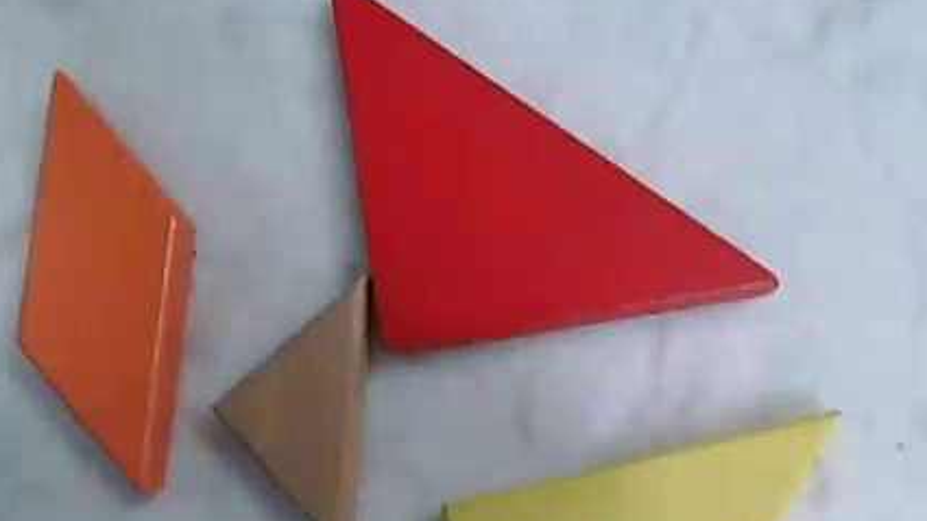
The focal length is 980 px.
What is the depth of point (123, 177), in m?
0.162
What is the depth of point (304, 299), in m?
0.167
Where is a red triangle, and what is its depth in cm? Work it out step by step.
Position in the image: (504, 232)
Edges: (406, 349), (557, 128)
Span in pixels = sqrt((557 - 406)^2 + (349 - 128)^2) = 268 px
Physical span ≈ 4.6 cm
Depth = focal length * physical span / span in pixels = 980 * 4.6 / 268 = 16.8 cm
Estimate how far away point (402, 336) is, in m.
0.164
